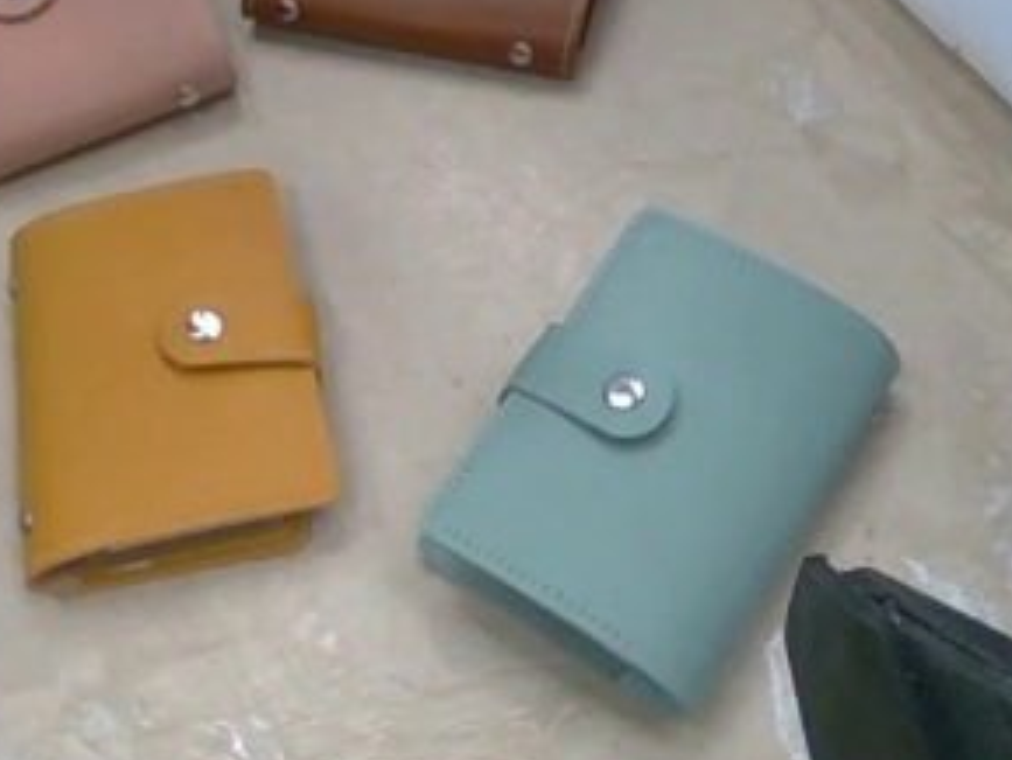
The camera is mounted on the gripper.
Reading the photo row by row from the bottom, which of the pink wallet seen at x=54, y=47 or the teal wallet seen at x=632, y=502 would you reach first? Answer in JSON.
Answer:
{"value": "the teal wallet"}
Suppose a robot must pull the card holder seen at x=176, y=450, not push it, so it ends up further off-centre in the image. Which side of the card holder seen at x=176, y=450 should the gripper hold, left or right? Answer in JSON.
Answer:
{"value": "left"}
